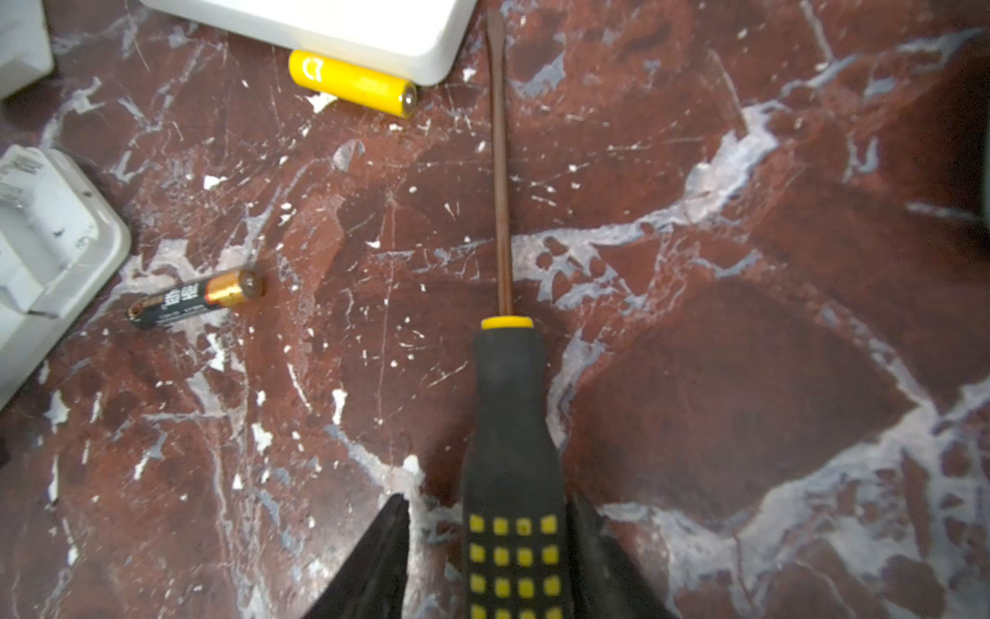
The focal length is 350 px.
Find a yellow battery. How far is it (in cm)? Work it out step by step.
Location: (386, 93)
Endpoints: (289, 64), (416, 102)
Size in pixels = sqrt((416 - 289)**2 + (102 - 64)**2) = 133 px
Actual size ~ 4.4 cm
Distance from the camera = focal length * actual size / size in pixels = 350 * 4.4 / 133 = 11.6 cm
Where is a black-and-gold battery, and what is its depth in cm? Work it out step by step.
Location: (228, 289)
Endpoints: (128, 316), (260, 280)
Size in pixels = sqrt((260 - 128)**2 + (316 - 280)**2) = 137 px
Actual size ~ 4.5 cm
Distance from the camera = focal length * actual size / size in pixels = 350 * 4.5 / 137 = 11.5 cm
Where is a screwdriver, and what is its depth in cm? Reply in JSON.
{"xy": [517, 583], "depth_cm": 7.5}
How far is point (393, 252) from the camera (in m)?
0.114
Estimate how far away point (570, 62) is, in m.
0.112
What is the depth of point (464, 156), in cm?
11.4
